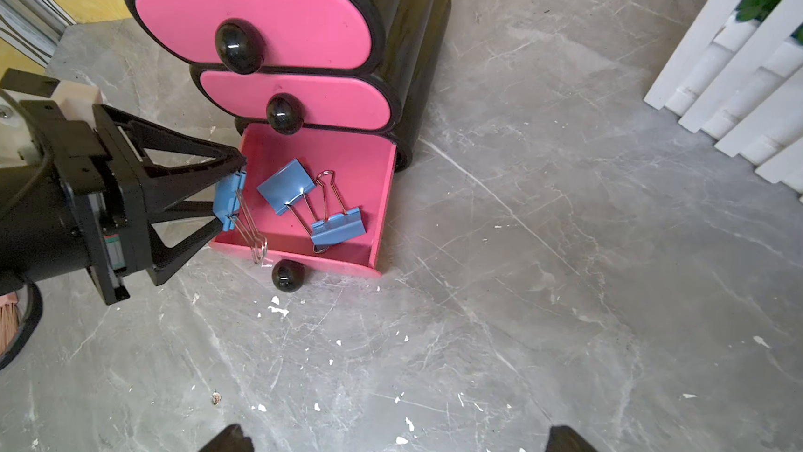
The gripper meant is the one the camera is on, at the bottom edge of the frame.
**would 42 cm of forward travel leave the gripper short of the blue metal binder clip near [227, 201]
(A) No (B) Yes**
A

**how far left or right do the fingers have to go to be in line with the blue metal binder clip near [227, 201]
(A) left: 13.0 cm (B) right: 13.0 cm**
A

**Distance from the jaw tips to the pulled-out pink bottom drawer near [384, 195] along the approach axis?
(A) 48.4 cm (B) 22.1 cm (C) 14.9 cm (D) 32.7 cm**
B

